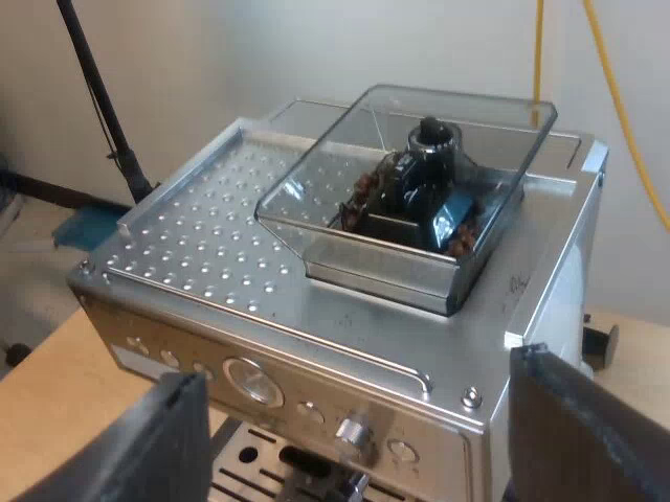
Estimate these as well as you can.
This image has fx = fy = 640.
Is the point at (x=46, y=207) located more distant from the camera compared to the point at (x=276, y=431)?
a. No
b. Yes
b
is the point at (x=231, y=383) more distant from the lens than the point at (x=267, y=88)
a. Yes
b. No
b
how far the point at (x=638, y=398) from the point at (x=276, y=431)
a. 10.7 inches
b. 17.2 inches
b
